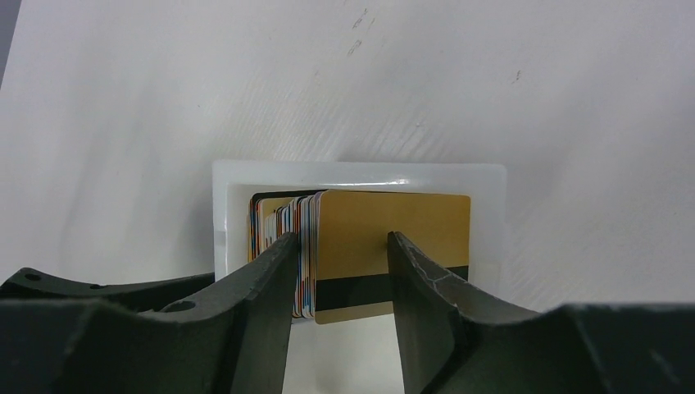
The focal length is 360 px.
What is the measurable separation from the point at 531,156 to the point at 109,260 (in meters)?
0.345

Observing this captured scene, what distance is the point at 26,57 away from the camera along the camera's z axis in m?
0.337

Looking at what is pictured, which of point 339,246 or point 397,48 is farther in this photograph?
point 397,48

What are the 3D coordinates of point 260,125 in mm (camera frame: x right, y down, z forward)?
(-57, -48, 235)

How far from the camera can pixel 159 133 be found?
27.4cm

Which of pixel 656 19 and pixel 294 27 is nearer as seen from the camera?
pixel 656 19

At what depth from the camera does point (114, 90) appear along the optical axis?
0.291m

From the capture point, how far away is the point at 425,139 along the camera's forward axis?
19.2 cm

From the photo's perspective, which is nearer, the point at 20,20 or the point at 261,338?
the point at 261,338

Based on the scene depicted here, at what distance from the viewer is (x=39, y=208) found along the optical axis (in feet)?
1.165

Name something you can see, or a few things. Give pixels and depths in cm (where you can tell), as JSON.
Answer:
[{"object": "credit cards", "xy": [381, 237], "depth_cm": 14.7}, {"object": "clear plastic tray", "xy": [492, 213]}]

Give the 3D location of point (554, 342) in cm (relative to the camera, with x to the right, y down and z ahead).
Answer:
(2.0, 1.4, 3.4)

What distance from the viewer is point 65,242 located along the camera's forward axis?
13.50 inches

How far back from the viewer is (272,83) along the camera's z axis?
0.747ft

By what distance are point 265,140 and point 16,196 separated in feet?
1.071

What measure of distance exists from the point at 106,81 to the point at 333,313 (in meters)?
0.286

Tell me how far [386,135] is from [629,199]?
11.8 cm

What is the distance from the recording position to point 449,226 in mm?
164
